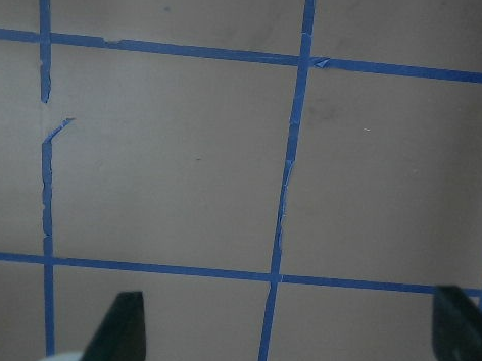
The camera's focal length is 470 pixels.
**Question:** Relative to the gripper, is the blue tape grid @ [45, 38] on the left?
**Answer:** Yes.

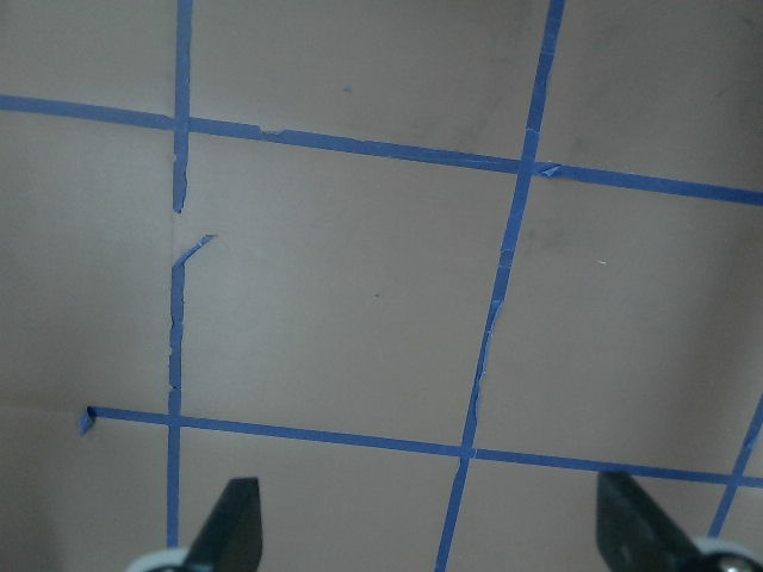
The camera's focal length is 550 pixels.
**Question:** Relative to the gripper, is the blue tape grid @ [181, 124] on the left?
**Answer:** Yes.

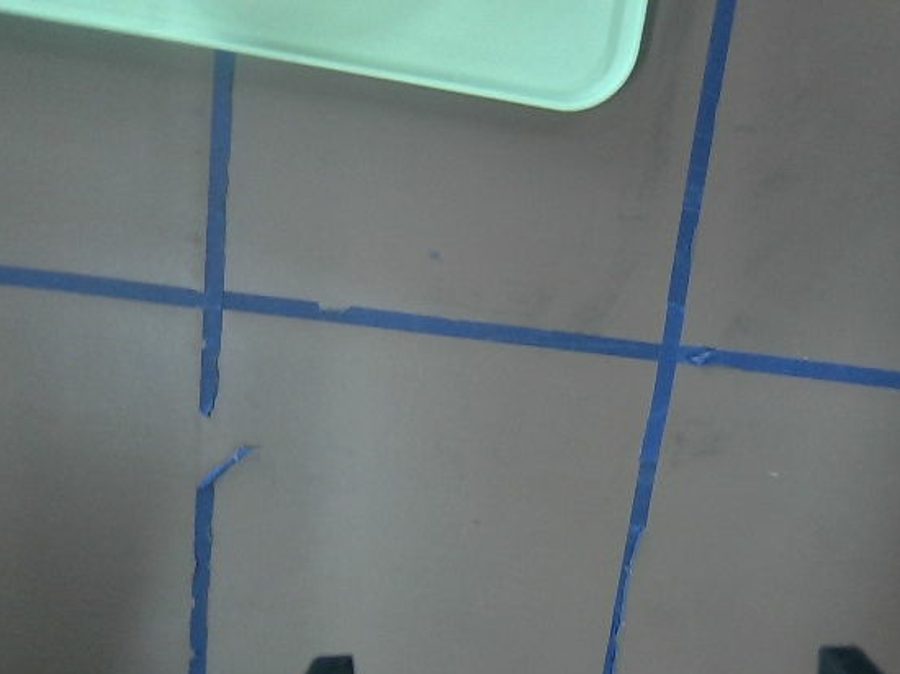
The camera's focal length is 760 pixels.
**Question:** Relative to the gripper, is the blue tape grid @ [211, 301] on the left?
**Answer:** Yes.

